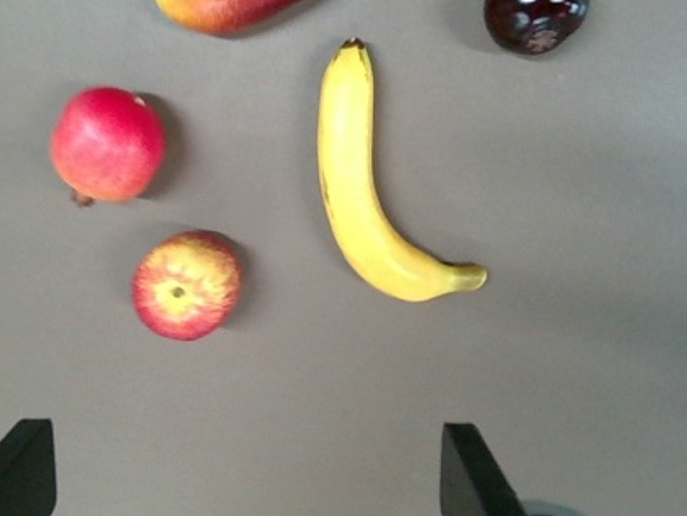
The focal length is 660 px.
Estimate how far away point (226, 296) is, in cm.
45.1
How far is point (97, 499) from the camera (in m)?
0.56
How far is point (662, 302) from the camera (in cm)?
45.9
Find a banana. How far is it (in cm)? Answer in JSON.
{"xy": [382, 258], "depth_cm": 44.7}
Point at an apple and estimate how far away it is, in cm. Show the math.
Location: (187, 284)
Edges: (148, 326), (229, 244)
Size in pixels = sqrt((229 - 148)^2 + (326 - 244)^2) = 115 px
Real size: about 8.0 cm
Distance = focal length * real size / size in pixels = 660 * 8.0 / 115 = 45.9 cm
